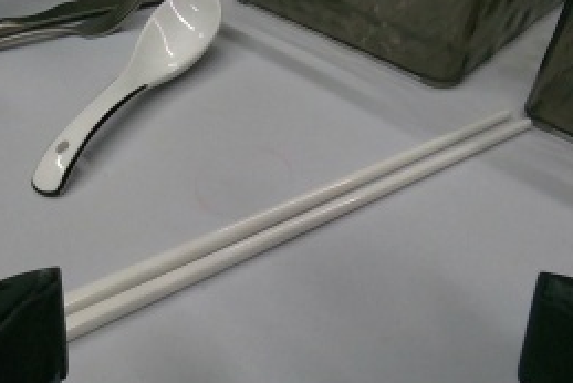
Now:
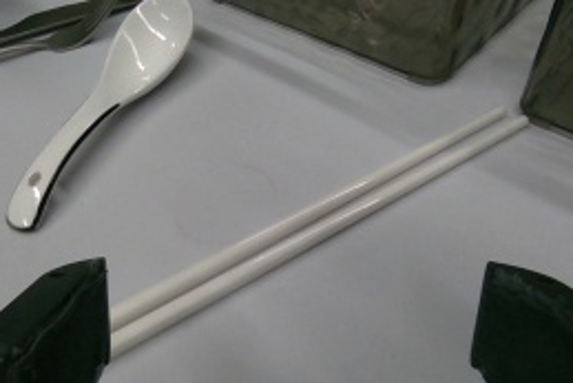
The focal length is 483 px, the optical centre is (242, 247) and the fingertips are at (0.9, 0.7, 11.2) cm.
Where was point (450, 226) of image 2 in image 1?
[456, 213]
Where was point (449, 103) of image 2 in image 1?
[458, 105]
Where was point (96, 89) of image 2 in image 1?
[124, 71]
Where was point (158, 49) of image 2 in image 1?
[186, 38]
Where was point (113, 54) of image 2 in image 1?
[143, 39]
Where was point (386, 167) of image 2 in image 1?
[396, 156]
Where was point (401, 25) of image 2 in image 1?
[417, 32]
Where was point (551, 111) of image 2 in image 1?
[553, 116]
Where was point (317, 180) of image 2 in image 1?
[331, 165]
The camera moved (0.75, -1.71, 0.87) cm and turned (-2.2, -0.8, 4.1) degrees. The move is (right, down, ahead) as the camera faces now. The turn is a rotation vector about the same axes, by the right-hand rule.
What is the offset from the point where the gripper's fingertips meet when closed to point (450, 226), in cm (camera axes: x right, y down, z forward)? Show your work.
Match in image 1: (456, 213)
Lens distortion: small
With the camera's turn undone = (456, 213) rotated by (2.2, 0.8, -4.1) degrees = (461, 178)
Disparity in y = 178 - 226 = -48 px
Pixels from centre = 178 - 247 = -69 px
Depth = (focal length × move down - pixels from centre × move ahead) / disparity = (483 × (-1.71) - (-69) × 0.87) / (-48) = (-825.93 - (-60.03)) / (-48) = -765.9 / (-48) = 16.0 cm
Right of the camera = (x - centre x) × depth / focal length = (450 - 242) × 16.0 / 483 = 6.9 cm
Down from the camera = (y - centre y) × depth / focal length = (226 - 247) × 16.0 / 483 = -0.7 cm
From the fingertips = (right, down, depth) - fingertips = (6.9, -0.7, 16.0) - (0.9, 0.7, 11.2) = (6.0, -1.4, 4.8) cm
Between the fingers? no
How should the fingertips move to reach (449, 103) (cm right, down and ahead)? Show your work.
Match in image 1: (458, 105)
Lens distortion: small
With the camera's turn undone = (458, 105) rotated by (2.2, 0.8, -4.1) degrees = (457, 68)
Disparity in y = 68 - 103 = -35 px
Pixels from centre = 68 - 247 = -179 px
Depth = (focal length × move down - pixels from centre × move ahead) / disparity = (483 × (-1.71) - (-179) × 0.87) / (-35) = (-825.93 - (-155.73)) / (-35) = -670.2 / (-35) = 19.1 cm
Right of the camera = (x - centre x) × depth / focal length = (449 - 242) × 19.1 / 483 = 8.2 cm
Down from the camera = (y - centre y) × depth / focal length = (103 - 247) × 19.1 / 483 = -5.7 cm
From the fingertips = (right, down, depth) - fingertips = (8.2, -5.7, 19.1) - (0.9, 0.7, 11.2) = (7.3, -6.4, 7.9) cm
Between the fingers? no
